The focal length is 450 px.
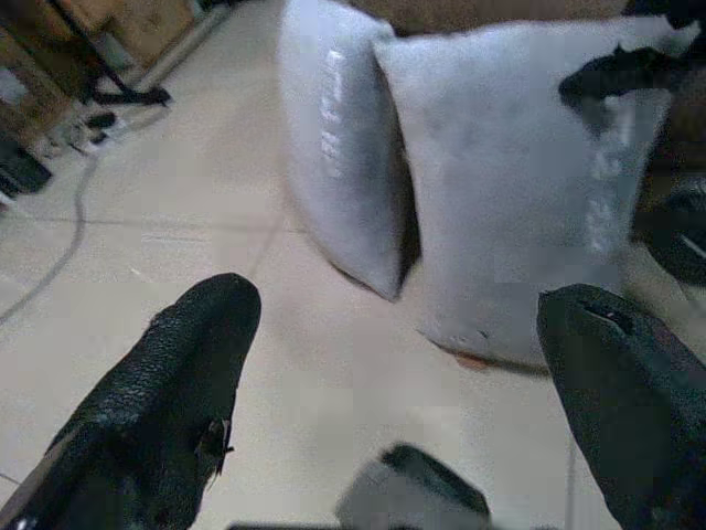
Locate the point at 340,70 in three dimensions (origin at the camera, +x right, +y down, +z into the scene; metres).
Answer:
(-0.021, -0.218, 0.506)

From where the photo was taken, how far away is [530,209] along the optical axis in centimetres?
40.5

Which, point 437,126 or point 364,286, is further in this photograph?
point 364,286

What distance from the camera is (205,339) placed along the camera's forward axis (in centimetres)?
7.1

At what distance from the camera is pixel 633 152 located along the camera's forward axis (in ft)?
1.162

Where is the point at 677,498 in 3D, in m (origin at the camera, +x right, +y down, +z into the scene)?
(0.044, 0.033, 0.063)

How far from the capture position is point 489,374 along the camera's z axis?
0.622m

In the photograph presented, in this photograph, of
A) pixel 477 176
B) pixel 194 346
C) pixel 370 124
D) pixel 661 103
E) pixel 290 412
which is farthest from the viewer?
pixel 290 412

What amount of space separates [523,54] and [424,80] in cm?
9.5

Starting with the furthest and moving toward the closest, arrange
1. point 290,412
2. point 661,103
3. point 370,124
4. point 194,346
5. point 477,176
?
1. point 290,412
2. point 370,124
3. point 477,176
4. point 661,103
5. point 194,346

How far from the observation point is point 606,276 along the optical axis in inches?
16.96

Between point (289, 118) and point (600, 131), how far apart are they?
40.8cm

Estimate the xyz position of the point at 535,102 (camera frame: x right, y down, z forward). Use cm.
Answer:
(14.2, -13.0, 36.1)

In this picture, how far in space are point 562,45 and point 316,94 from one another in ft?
0.963

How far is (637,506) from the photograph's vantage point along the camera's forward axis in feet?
0.228

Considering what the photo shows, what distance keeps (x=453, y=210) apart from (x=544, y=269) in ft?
0.347

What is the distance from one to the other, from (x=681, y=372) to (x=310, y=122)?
0.561 metres

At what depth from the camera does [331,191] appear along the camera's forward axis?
0.617m

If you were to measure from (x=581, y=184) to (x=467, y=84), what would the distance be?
13.0cm

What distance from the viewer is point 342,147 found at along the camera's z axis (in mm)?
564

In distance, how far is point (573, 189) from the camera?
14.98 inches

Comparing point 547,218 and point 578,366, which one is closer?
point 578,366
